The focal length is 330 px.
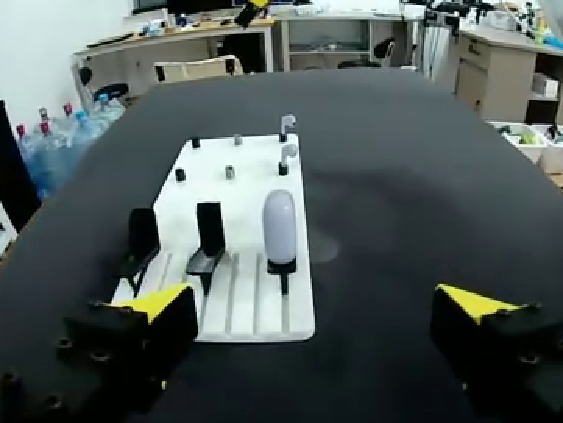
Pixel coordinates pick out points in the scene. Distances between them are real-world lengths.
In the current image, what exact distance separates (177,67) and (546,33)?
2.306 metres

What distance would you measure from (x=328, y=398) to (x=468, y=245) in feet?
0.601

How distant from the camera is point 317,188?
350 mm

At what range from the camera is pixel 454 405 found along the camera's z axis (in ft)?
0.513

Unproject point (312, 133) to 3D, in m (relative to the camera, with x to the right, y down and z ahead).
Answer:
(0.044, -0.110, 0.455)

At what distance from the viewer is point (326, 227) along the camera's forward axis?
0.988 feet

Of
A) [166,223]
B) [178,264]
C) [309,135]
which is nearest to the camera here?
[178,264]

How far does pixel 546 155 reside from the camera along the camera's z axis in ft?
4.301

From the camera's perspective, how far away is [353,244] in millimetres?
281

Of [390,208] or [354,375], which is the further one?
[390,208]

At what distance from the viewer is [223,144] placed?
436mm

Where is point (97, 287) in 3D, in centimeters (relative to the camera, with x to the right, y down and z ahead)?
(-16.3, 7.1, 25.3)

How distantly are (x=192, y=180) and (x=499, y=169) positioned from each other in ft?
1.245

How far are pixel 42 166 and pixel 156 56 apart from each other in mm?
1636

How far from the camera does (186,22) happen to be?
2.160 meters

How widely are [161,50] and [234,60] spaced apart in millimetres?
1623

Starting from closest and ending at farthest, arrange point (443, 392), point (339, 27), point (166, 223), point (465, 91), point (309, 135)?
point (443, 392), point (166, 223), point (309, 135), point (465, 91), point (339, 27)

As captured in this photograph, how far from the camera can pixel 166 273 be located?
257 mm

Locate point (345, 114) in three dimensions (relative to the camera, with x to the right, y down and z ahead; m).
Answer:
(0.102, -0.154, 0.504)

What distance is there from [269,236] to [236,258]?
57 mm

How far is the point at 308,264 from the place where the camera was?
260mm

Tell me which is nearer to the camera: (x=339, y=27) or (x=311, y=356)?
(x=311, y=356)

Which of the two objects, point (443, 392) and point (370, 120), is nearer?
point (443, 392)
